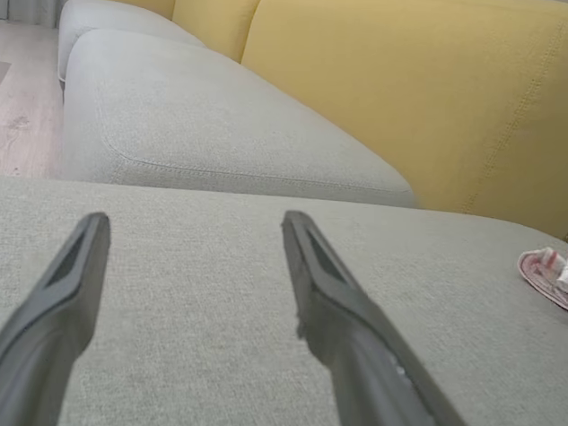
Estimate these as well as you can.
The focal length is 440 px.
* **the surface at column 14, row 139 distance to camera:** 47 inches
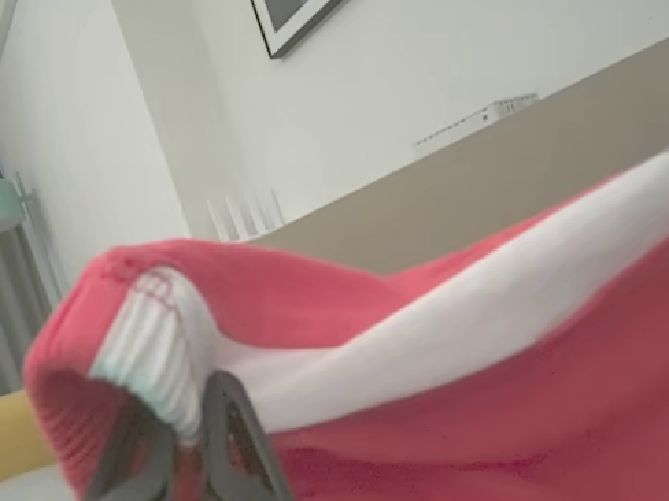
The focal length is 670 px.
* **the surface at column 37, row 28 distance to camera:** 102 inches
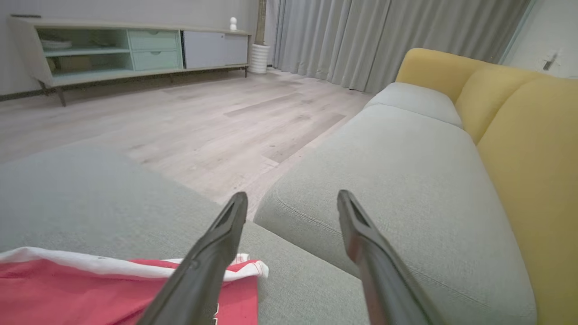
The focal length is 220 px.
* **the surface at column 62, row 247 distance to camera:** 10 inches
